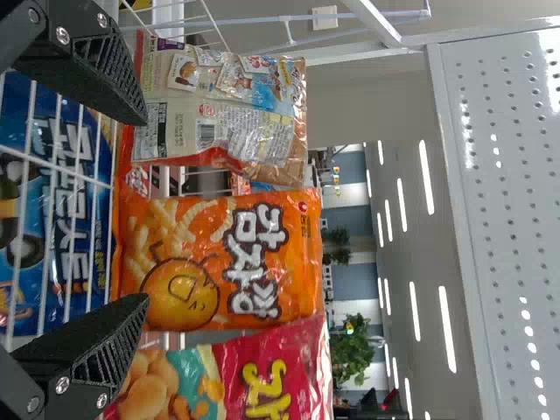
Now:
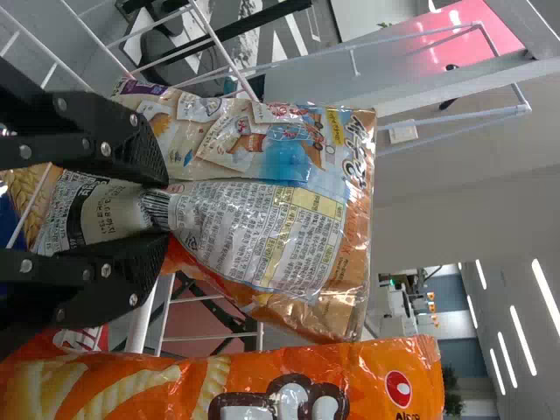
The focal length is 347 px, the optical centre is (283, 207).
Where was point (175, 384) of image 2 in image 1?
[216, 206]
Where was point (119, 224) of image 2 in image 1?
[185, 140]
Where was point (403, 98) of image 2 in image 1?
[318, 59]
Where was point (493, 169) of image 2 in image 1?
[393, 66]
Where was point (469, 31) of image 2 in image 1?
out of view
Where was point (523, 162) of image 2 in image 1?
[417, 62]
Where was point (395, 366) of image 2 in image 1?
[302, 199]
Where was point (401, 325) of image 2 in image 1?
hidden
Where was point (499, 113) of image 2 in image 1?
[406, 14]
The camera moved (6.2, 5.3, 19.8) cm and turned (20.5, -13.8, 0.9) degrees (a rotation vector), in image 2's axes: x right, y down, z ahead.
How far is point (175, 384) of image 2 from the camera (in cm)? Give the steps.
Same point in image 1: (216, 206)
Lens distortion: small
With the camera's turn undone = (216, 206) rotated by (-20.5, 13.8, -0.9) degrees = (301, 336)
Shift in x = 301 - 175 = 126 px
Pixels from centre = 301 - 283 = 18 px
Depth = (focal length * move right - pixels from centre * move ahead) / shift = (347 * 6.2 - 18 * 19.8) / 126 = (2151.4 - 356.4) / 126 = 1795 / 126 = 14.2 cm
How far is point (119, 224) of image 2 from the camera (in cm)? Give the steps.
Same point in image 1: (185, 140)
Lens distortion: small
With the camera's turn undone = (185, 140) rotated by (-20.5, 13.8, -0.9) degrees = (272, 267)
Shift in x = 272 - 119 = 153 px
Pixels from centre = 272 - 283 = -11 px
Depth = (focal length * move right - pixels from centre * move ahead) / shift = (347 * 6.2 - (-11) * 19.8) / 153 = (2151.4 - (-217.8)) / 153 = 2369.2 / 153 = 15.5 cm
